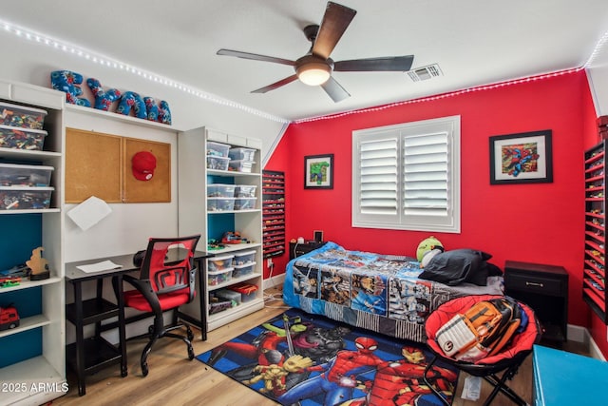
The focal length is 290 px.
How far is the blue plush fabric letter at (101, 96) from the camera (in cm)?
254.5
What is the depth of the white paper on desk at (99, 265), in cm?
230.1
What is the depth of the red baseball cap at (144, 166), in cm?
285.5
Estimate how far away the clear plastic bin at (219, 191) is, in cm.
323.6
